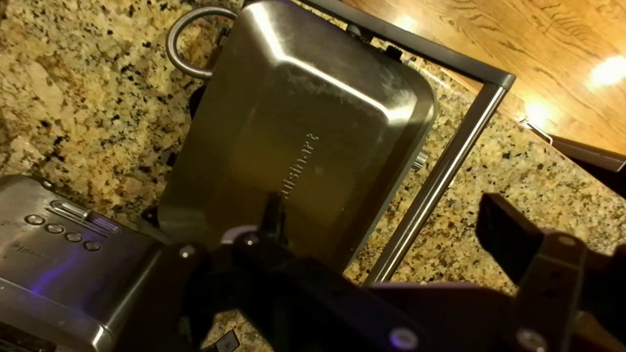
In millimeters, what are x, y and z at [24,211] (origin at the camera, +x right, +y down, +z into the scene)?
(-352, 42, 434)

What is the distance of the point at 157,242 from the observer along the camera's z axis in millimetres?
490

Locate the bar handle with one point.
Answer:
(439, 181)

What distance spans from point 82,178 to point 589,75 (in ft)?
5.775

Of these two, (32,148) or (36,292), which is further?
(32,148)

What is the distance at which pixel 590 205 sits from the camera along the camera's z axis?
0.561 metres

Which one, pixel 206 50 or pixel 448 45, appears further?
pixel 448 45

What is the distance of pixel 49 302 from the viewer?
0.363 meters

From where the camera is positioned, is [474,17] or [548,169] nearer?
[548,169]

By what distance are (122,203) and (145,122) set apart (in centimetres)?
12.7

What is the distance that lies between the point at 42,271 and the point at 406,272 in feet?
1.584

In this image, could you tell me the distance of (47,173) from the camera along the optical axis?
507mm

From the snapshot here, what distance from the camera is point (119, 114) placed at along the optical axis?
0.488 meters

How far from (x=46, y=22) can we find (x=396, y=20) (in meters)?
1.185

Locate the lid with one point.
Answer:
(302,113)

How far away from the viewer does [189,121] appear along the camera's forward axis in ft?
1.634

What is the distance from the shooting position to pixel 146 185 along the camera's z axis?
1.700 feet

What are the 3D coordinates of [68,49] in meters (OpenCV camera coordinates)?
(-0.319, -0.165, 0.463)

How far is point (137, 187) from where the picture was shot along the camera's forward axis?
51.8cm
